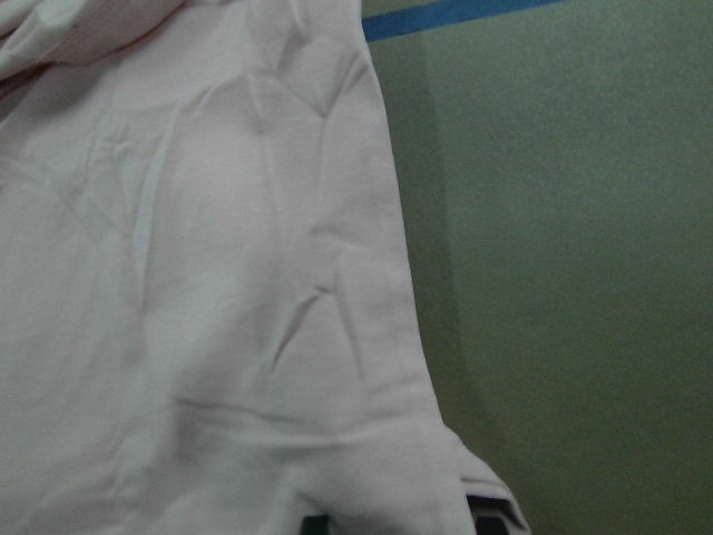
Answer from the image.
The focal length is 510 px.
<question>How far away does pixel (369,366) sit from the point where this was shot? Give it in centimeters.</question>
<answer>Approximately 16.1 cm</answer>
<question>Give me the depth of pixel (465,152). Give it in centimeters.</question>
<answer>Approximately 17.2 cm</answer>
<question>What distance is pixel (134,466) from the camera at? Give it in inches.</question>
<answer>Approximately 7.2 in</answer>
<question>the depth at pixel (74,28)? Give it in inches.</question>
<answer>Approximately 8.0 in</answer>
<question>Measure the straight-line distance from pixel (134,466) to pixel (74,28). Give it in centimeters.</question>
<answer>Approximately 16.9 cm</answer>
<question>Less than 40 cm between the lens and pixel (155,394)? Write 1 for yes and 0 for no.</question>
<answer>1</answer>
